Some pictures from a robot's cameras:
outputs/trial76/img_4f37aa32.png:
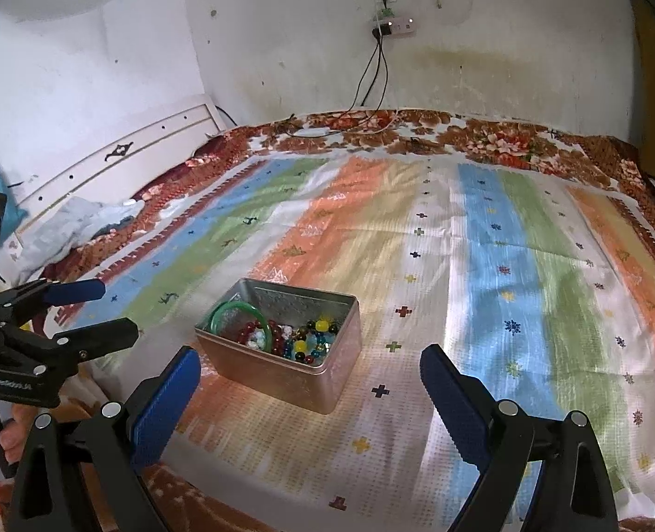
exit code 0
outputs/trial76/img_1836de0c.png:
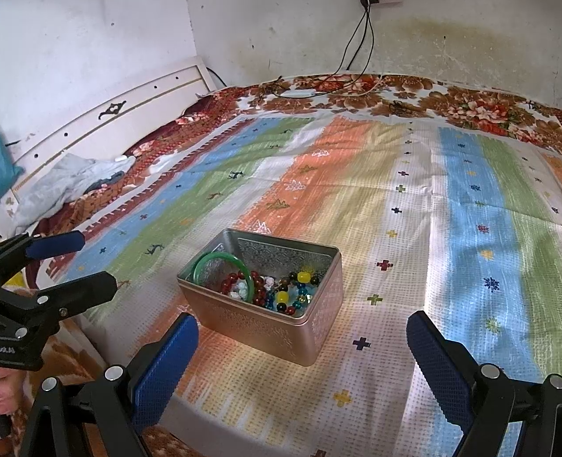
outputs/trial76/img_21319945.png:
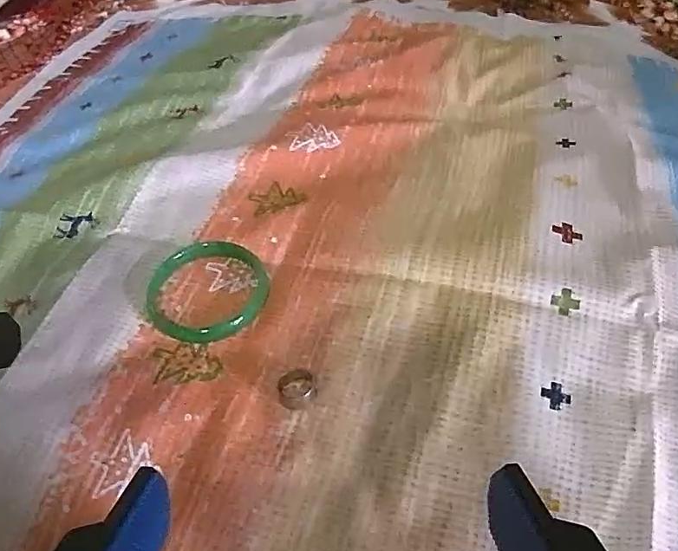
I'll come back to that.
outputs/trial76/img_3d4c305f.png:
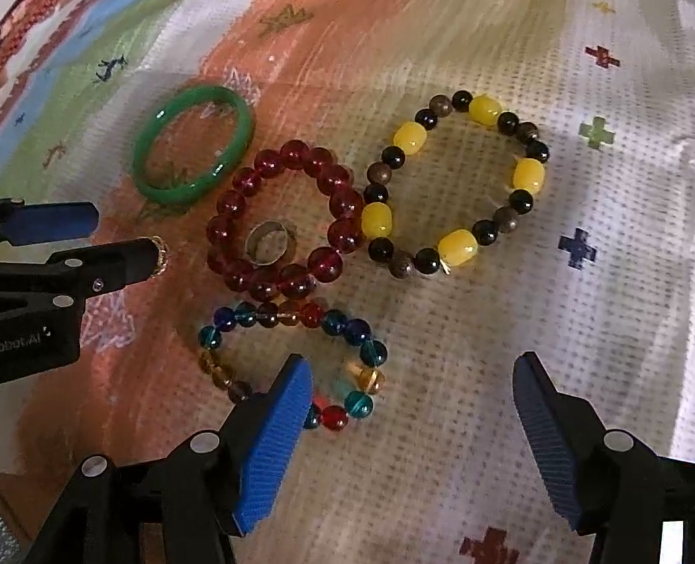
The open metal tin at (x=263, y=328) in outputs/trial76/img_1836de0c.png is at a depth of 21.1 centimetres.
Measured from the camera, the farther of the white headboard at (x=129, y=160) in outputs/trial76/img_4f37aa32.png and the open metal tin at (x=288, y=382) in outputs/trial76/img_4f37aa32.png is the white headboard.
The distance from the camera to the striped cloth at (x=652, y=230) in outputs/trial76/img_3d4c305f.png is 12.7 centimetres.
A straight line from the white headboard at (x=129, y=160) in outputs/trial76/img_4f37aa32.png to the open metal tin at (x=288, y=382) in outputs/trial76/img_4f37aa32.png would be 112.2 centimetres long.
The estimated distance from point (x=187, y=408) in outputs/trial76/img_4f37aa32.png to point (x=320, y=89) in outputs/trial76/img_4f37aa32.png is 123.7 centimetres.
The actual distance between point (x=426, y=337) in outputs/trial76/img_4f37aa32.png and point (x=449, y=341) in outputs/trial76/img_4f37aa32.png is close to 2.6 centimetres.
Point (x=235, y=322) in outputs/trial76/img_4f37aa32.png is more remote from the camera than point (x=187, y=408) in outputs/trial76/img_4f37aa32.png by 6.8 centimetres.
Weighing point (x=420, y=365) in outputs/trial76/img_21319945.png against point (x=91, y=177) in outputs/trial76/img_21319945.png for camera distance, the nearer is point (x=420, y=365) in outputs/trial76/img_21319945.png.
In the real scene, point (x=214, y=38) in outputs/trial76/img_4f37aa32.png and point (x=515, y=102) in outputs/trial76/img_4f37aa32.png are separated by 139.5 centimetres, point to point.
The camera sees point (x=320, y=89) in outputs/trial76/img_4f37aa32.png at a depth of 106.9 centimetres.
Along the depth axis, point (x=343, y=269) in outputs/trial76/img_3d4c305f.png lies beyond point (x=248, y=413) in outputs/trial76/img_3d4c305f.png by 6.3 centimetres.
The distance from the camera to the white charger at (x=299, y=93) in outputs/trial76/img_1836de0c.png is 102.9 centimetres.
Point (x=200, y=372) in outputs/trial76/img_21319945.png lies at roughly 26.7 centimetres from the camera.
